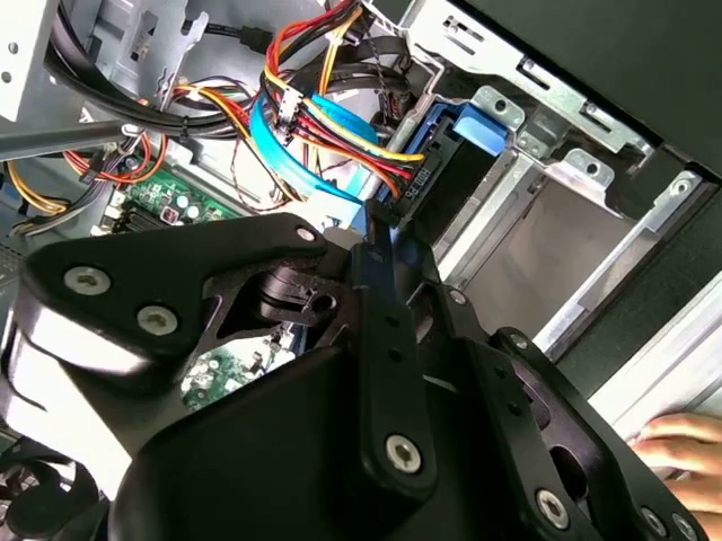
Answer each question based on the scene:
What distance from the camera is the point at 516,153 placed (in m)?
0.150

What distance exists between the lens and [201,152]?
12.10 inches

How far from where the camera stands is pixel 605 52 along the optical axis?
0.386ft

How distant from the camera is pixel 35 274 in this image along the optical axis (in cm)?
6.6

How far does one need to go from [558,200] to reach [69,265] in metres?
0.241

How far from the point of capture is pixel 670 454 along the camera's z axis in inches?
13.12

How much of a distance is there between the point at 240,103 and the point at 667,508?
0.918 ft

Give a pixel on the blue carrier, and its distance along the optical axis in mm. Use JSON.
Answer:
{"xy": [457, 130], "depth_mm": 139}

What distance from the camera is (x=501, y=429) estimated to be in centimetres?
7.7

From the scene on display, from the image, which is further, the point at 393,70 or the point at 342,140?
the point at 393,70

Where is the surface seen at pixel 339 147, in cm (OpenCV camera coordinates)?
(-0.7, -4.1, 15.1)

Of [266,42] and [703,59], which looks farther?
[266,42]

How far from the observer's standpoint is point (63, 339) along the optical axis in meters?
0.065

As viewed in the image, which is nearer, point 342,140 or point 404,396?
point 404,396

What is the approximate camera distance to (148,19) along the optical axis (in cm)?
23.1

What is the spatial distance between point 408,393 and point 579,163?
10.6 centimetres

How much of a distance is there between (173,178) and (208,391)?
17.6cm

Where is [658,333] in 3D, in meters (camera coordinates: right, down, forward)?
(0.097, 0.021, 0.143)
